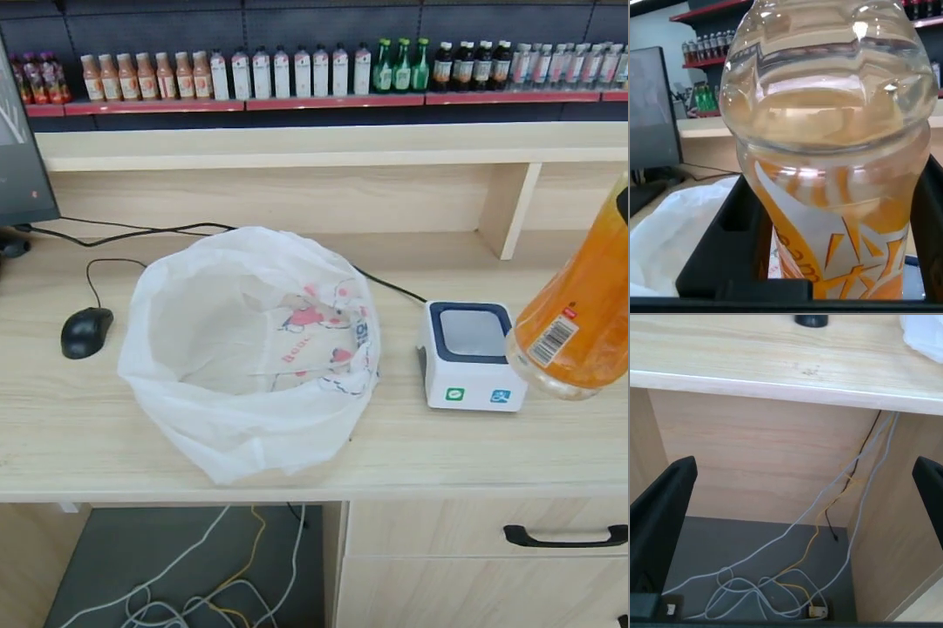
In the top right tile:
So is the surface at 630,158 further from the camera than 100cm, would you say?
no
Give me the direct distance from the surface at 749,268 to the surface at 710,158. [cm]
83.5cm
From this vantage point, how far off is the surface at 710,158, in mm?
879mm
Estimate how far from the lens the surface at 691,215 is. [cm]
49.3cm
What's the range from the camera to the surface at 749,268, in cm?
7.2cm
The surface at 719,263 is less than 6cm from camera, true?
no
